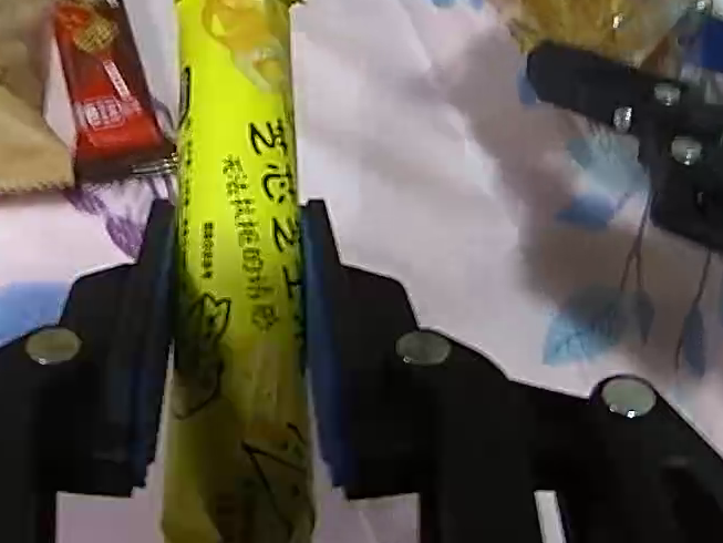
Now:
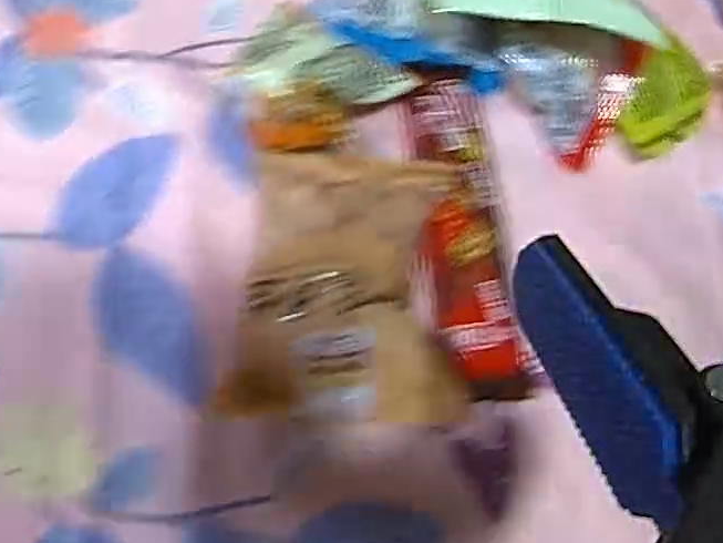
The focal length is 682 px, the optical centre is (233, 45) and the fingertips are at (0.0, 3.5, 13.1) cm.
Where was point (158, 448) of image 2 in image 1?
out of view
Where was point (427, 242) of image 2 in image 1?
[52, 39]
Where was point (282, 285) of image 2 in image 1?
out of view
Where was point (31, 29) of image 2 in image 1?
out of view
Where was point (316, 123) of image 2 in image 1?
out of view
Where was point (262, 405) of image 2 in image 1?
out of view
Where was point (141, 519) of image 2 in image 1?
out of view
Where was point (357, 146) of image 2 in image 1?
out of view
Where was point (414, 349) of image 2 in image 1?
[15, 116]
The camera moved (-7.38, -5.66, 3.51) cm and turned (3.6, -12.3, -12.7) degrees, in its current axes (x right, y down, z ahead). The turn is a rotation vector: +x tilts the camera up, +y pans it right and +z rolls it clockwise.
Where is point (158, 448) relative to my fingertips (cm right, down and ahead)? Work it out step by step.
Same point in image 1: out of view, so can't triangulate
Depth ≈ 16.2 cm
Right of the camera ≈ -2.0 cm
Down from the camera ≈ 11.0 cm
Offset = (right, down, depth) − fingertips = (-2.0, 11.0, 16.2) − (0.0, 3.5, 13.1) = (-2.0, 7.5, 3.1) cm
Between the fingers? no
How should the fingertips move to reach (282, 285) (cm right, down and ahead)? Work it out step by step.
Same point in image 1: out of view, so can't triangulate
Depth ≈ 17.4 cm
Right of the camera ≈ 1.3 cm
Down from the camera ≈ 6.4 cm
Offset = (right, down, depth) − fingertips = (1.3, 6.4, 17.4) − (0.0, 3.5, 13.1) = (1.3, 2.9, 4.3) cm
Between the fingers? no
